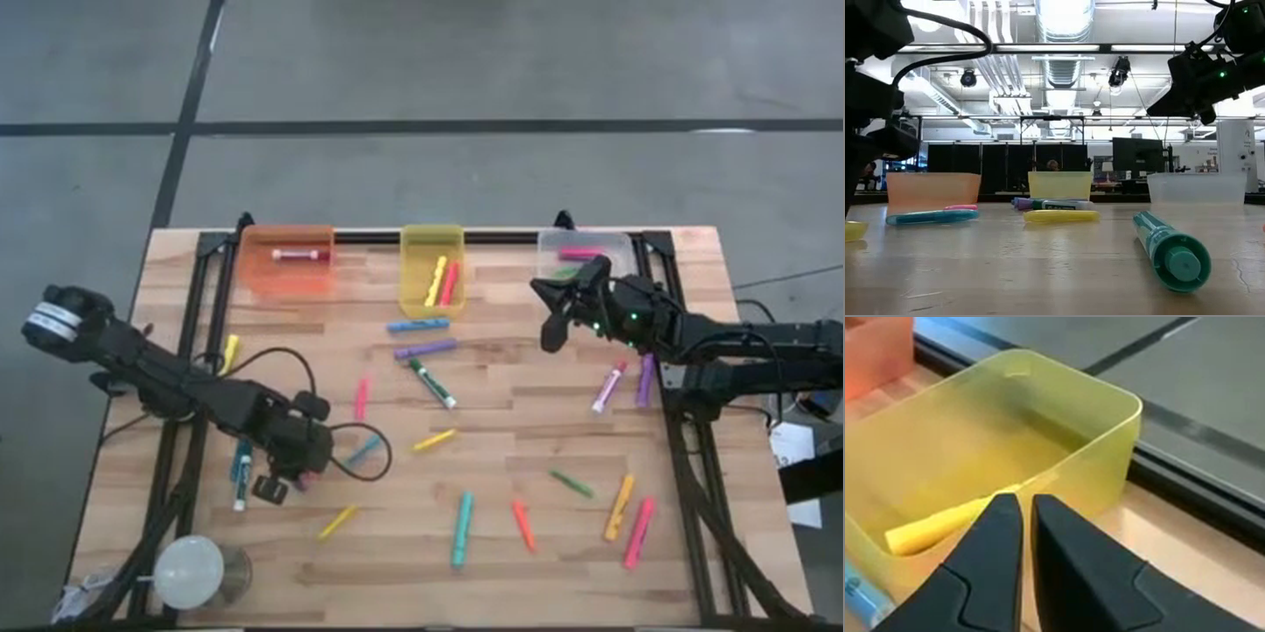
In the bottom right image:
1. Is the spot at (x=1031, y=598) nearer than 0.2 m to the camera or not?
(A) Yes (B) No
B
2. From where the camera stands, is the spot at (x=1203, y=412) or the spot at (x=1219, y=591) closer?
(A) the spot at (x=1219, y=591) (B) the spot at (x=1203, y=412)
A
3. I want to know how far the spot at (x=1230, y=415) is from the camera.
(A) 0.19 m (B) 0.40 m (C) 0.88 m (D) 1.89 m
D
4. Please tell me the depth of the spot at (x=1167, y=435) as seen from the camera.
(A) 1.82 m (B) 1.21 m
A
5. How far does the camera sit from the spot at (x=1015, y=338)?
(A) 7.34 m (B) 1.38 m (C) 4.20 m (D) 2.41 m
D
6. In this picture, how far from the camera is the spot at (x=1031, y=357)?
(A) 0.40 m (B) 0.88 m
A
